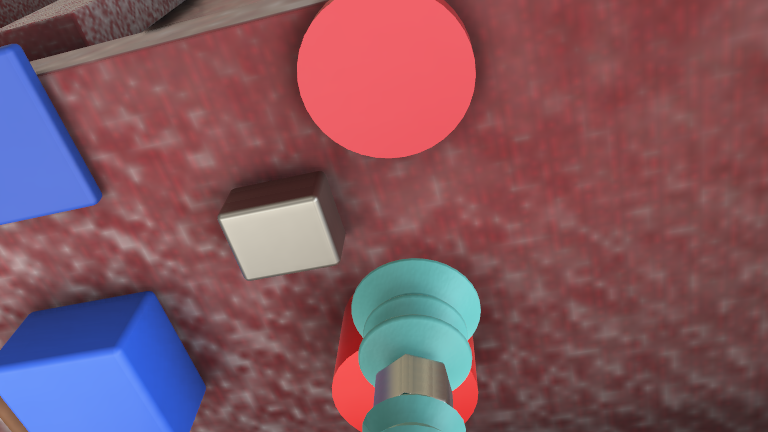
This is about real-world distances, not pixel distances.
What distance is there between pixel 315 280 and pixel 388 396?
24.9cm

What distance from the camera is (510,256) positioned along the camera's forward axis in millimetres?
330

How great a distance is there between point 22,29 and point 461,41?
0.794ft

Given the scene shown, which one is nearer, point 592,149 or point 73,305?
point 592,149

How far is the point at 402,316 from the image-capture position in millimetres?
107

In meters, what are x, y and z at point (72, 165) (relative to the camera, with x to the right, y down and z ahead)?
(-0.149, -0.024, 0.304)

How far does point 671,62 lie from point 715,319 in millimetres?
152

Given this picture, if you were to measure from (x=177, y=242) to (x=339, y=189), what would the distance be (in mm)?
94

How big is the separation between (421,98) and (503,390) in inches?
7.72

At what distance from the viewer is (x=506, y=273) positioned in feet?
1.10

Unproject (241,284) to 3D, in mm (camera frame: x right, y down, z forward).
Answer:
(-78, 38, 349)

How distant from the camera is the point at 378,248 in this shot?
0.33 metres

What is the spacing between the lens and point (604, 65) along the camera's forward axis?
0.28 metres

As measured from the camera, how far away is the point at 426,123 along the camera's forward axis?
0.28 meters

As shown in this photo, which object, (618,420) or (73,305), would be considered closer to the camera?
(73,305)

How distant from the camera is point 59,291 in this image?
0.36 m

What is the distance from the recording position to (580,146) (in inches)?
11.64

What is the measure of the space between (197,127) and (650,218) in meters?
0.22

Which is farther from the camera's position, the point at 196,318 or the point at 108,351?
the point at 196,318

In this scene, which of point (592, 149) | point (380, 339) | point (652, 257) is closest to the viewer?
point (380, 339)

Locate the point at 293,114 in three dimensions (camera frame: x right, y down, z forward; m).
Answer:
(-0.042, -0.047, 0.295)

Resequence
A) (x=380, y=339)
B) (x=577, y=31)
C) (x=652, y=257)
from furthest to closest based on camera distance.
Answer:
(x=652, y=257)
(x=577, y=31)
(x=380, y=339)

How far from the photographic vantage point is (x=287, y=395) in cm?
39.3
